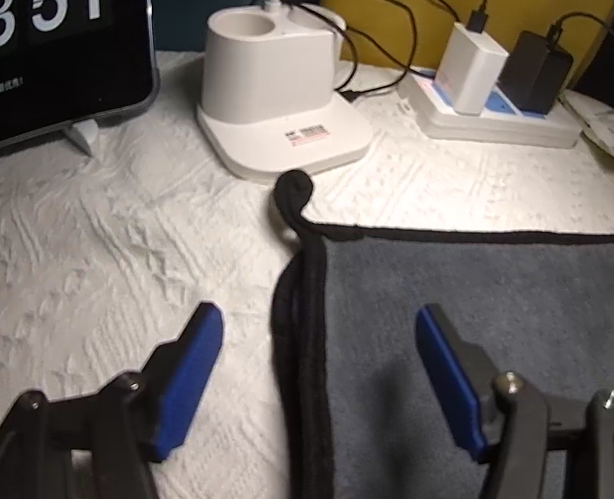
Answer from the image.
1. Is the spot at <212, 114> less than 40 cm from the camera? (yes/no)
Yes
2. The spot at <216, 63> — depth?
~18.7 cm
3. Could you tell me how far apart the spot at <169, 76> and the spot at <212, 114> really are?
~8.1 cm
